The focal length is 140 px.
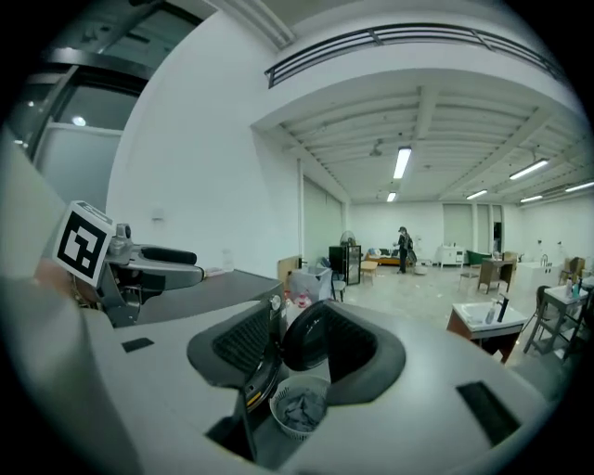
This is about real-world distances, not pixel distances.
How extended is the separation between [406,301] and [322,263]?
1.96m

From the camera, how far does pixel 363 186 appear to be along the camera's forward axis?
4.08 metres

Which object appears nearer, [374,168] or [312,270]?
[312,270]

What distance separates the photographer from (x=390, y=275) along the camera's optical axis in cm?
399.2

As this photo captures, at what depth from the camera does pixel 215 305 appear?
0.37m

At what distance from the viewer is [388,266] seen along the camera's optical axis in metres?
5.08

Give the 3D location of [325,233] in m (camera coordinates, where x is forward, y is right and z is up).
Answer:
(3.891, 0.798, 0.059)

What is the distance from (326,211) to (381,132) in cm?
256.6

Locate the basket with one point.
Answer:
(299,408)

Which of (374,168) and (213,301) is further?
(374,168)

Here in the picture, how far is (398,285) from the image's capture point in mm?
3084

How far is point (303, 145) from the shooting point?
2220 mm

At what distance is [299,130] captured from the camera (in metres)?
1.84

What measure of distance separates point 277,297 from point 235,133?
63.10 inches

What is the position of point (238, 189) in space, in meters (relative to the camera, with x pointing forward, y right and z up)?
(1.321, -0.600, 0.466)

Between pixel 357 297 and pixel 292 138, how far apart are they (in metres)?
3.24

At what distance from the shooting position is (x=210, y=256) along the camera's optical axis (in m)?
1.08

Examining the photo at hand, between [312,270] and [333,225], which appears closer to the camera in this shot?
[312,270]
